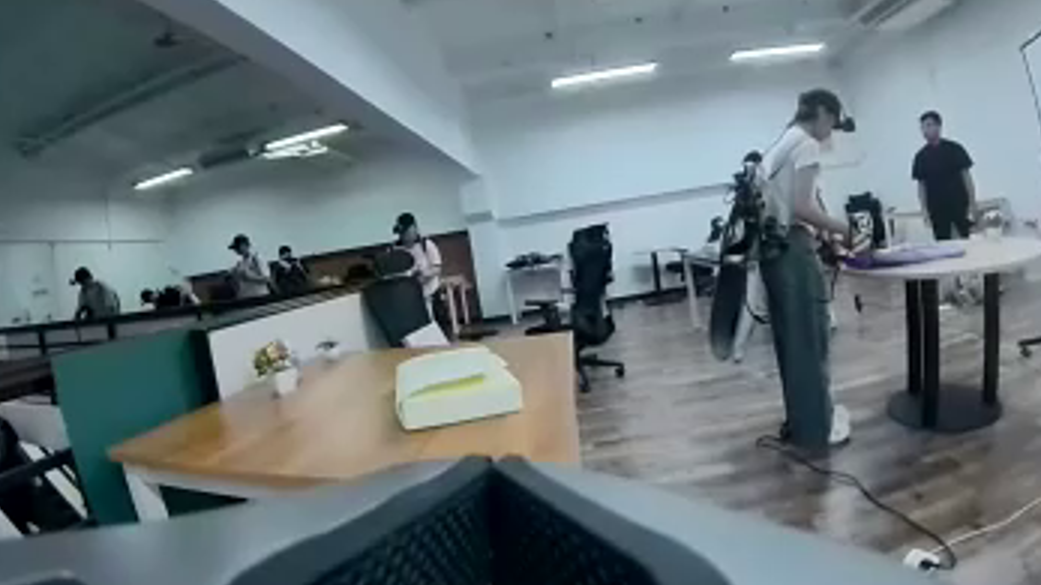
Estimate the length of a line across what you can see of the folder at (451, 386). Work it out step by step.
Physical span ≈ 24.3 cm
Endpoints: (396, 396), (515, 376)
Span in pixels = sqrt((515 - 396)^2 + (396 - 376)^2) = 121 px
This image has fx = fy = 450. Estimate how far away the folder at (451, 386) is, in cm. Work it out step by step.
Distance from the camera = focal length * physical span / span in pixels = 450 * 24.3 / 121 = 90.4 cm
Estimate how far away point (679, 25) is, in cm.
485.1
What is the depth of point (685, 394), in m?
2.614
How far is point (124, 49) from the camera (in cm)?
329.0
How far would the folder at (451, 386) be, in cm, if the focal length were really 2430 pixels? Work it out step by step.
Distance from the camera = focal length * physical span / span in pixels = 2430 * 24.3 / 121 = 488.0 cm
